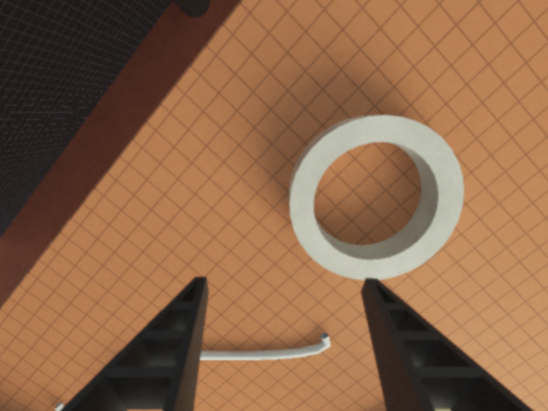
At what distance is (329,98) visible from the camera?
7.76 inches

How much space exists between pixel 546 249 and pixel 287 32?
233 millimetres

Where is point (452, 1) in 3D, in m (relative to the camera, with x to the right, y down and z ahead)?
(0.103, -0.118, 0.181)

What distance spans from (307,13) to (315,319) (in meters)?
0.214

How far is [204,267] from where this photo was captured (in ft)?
0.765

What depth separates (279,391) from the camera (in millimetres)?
266

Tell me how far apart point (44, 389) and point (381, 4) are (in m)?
0.400

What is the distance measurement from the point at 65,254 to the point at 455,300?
30.0cm

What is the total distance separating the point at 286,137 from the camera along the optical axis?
0.205 meters

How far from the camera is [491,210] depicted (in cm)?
21.6

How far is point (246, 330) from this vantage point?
0.815 ft

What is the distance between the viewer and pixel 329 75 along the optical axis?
0.193 meters

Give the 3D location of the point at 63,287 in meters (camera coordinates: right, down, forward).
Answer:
(-0.167, 0.065, 0.241)

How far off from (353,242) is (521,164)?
0.395ft

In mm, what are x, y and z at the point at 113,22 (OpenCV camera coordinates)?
(-371, -422, 705)

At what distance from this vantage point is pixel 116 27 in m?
0.727

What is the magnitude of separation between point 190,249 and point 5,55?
590 millimetres

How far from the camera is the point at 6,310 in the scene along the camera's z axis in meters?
0.248
